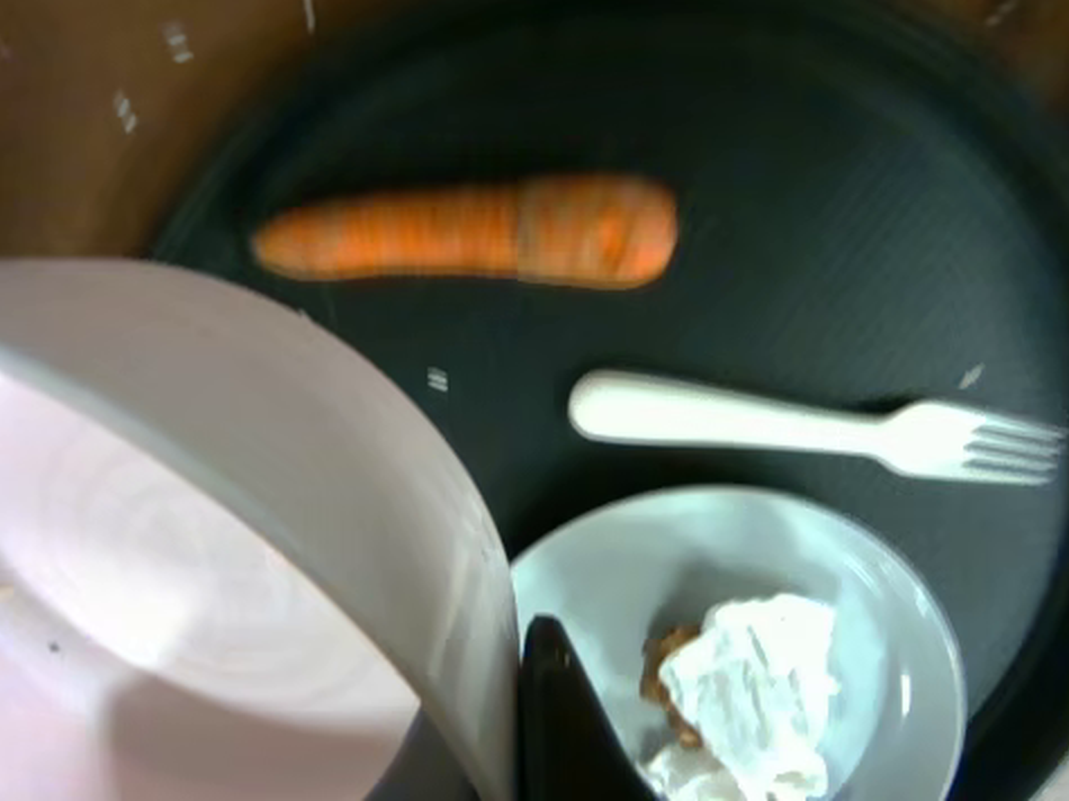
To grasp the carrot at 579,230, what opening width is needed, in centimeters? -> My estimate is 2.6 centimeters.
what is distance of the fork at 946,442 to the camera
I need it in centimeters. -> Close to 25.3 centimeters.
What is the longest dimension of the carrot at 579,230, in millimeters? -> around 129 millimeters
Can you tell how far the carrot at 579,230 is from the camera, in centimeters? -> Looks like 21.1 centimeters.
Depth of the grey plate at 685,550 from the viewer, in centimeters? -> 25.5 centimeters.
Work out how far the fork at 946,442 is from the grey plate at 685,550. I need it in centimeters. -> It's about 9.8 centimeters.
